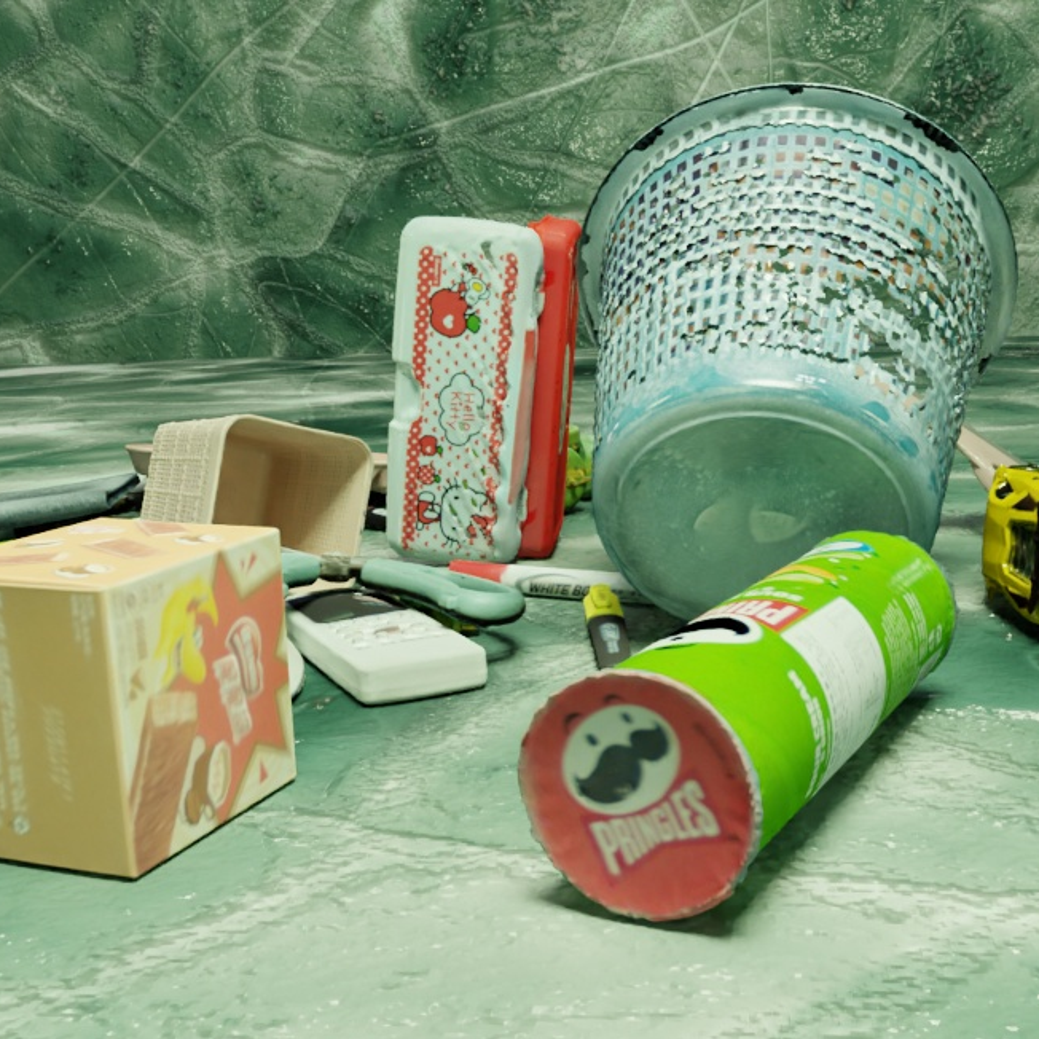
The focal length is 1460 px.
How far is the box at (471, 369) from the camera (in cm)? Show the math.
Edge pixels: (486, 219), (469, 559)
Physical size ≈ 20.2 cm
Apparent size = sqrt((486 - 469)^2 + (559 - 219)^2) = 340 px
Depth = focal length * physical size / apparent size = 1460 * 20.2 / 340 = 86.7 cm
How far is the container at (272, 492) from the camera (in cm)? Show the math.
Edge pixels: (147, 460), (366, 507)
Physical size ≈ 12.4 cm
Apparent size = sqrt((366 - 147)^2 + (507 - 460)^2) = 224 px
Depth = focal length * physical size / apparent size = 1460 * 12.4 / 224 = 80.8 cm
